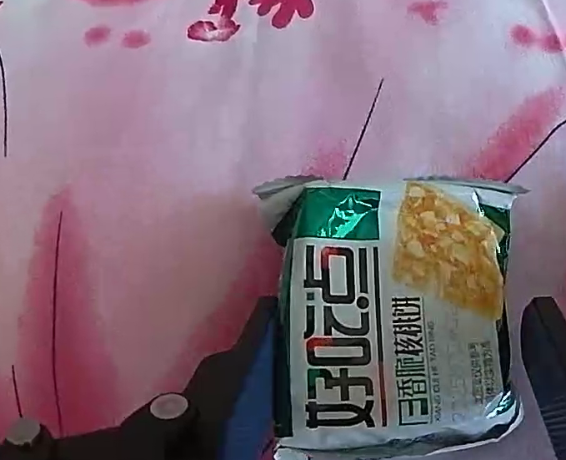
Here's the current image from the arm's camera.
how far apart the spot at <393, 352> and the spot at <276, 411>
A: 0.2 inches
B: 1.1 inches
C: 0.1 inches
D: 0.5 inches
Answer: B
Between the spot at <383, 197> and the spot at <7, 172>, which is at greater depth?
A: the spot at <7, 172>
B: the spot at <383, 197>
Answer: A
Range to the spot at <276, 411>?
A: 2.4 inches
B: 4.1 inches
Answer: B
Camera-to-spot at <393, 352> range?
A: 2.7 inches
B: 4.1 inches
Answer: B
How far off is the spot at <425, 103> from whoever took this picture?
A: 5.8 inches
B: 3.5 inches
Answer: A
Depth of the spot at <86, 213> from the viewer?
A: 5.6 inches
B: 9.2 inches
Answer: A
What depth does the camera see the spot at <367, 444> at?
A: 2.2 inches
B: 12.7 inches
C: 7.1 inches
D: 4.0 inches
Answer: D
